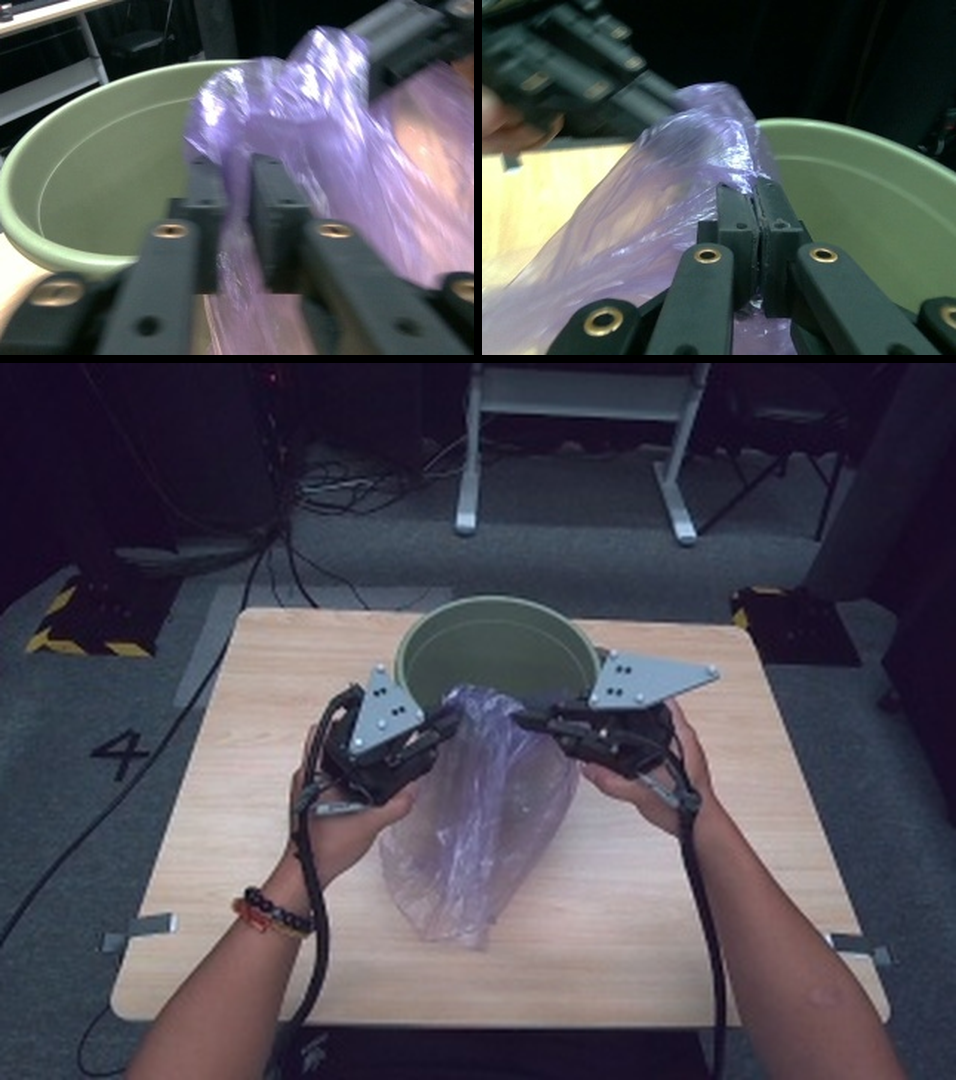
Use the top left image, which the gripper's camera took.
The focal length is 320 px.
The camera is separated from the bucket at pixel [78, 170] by 24 cm.
